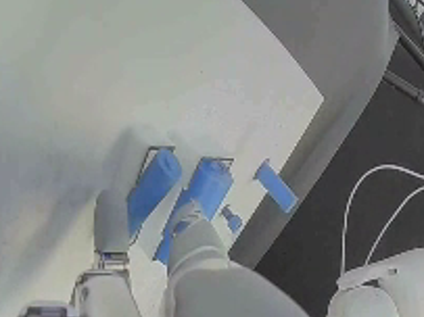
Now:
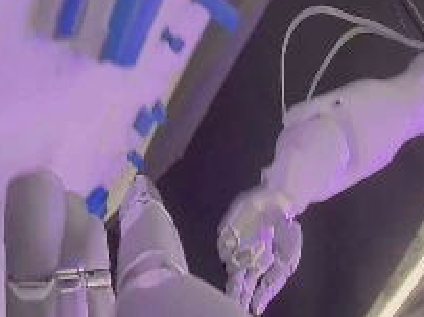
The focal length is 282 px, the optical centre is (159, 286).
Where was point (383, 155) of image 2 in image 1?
out of view
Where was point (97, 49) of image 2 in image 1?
[152, 251]
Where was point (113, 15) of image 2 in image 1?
[167, 228]
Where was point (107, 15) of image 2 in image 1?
[161, 228]
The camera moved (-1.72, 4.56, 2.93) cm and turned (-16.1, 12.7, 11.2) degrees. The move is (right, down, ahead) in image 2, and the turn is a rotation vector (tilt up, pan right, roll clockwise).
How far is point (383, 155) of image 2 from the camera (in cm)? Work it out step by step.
Same point in image 1: out of view, so can't triangulate
Depth by eye: about 31.3 cm
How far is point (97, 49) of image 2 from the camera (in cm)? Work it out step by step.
Same point in image 1: (152, 251)
Lens distortion: too large to triangulate
Depth by eye: about 13.6 cm
